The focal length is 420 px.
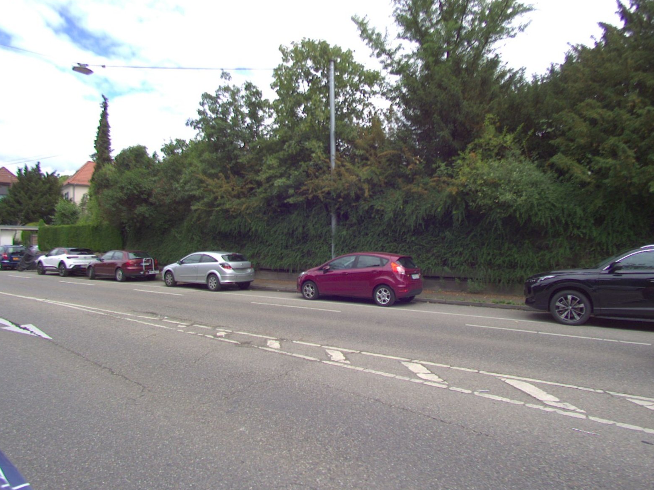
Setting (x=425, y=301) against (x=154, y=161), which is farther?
(x=154, y=161)

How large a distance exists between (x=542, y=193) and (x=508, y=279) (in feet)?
8.97

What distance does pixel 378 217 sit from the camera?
15.0 m

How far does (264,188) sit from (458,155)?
765cm

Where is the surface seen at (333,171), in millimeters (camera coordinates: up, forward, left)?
(2639, 15356, -248)

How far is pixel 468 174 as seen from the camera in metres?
12.4

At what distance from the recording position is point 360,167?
1519cm

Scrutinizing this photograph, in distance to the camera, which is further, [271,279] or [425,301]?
[271,279]

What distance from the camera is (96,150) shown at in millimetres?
31163

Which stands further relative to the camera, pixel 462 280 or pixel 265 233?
pixel 265 233

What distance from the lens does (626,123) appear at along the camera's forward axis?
10.6 meters

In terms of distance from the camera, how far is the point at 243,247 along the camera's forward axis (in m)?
19.3

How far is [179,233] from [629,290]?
1924 cm

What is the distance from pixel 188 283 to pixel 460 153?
12126mm

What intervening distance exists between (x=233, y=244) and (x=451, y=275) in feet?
32.9

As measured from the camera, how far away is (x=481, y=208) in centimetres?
1276

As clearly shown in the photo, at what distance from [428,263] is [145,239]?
16596mm

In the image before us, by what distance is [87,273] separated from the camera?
20.3 metres

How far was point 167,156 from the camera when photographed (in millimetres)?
23482

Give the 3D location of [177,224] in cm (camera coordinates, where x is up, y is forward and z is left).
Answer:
(106, 2211, 794)

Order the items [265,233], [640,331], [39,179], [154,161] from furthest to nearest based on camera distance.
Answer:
1. [39,179]
2. [154,161]
3. [265,233]
4. [640,331]

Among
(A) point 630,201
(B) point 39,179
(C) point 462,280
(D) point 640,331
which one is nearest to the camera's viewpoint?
(D) point 640,331

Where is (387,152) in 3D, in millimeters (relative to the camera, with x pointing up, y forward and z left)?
(2992, 13900, -2003)
